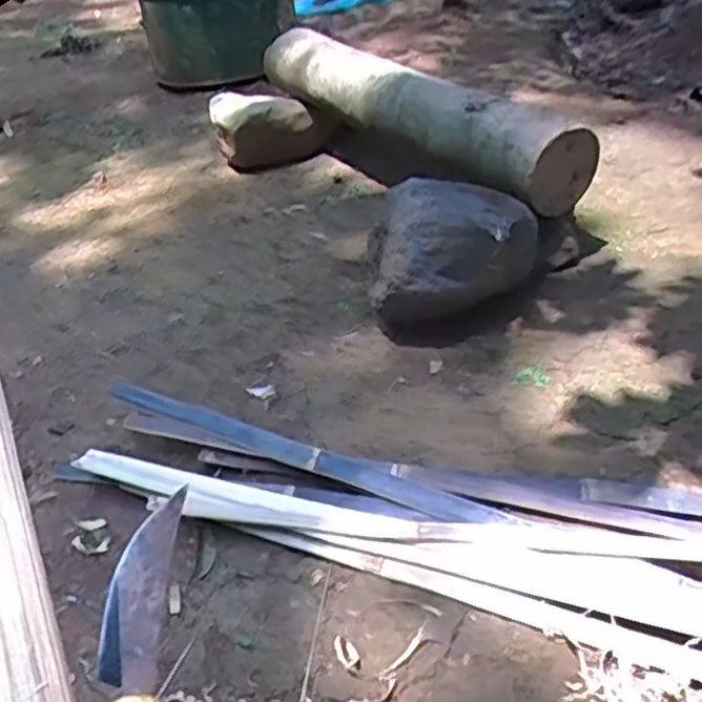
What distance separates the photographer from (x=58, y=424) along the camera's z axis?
1165 millimetres

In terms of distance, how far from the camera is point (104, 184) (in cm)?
197.2

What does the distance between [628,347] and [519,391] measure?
0.20m

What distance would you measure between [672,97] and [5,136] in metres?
2.13

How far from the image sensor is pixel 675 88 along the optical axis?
7.301 feet

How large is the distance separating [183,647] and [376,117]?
1.17 meters

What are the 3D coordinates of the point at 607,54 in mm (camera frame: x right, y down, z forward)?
(889, -1027, 2546)

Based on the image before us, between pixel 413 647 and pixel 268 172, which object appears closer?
pixel 413 647

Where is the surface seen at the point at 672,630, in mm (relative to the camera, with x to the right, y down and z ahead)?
(326, 283, 747)

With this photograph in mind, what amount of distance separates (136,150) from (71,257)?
2.162 feet

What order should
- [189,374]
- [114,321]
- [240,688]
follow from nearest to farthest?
[240,688] → [189,374] → [114,321]

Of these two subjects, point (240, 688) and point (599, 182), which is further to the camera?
point (599, 182)

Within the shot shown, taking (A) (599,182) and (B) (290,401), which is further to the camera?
(A) (599,182)

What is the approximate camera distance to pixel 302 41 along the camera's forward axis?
1.87 meters

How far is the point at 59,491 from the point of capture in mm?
1021

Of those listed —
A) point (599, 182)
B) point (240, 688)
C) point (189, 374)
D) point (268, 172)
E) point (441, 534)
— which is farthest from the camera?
point (268, 172)

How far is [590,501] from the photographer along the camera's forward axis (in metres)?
0.89

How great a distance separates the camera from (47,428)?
1.16 m

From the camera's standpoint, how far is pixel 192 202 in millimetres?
1796

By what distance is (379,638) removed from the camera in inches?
30.77

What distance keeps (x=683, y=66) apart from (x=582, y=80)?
13.37 inches

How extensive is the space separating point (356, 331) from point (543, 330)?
310 millimetres

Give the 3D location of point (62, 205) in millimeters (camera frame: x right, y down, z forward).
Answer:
(-752, -379, 1919)
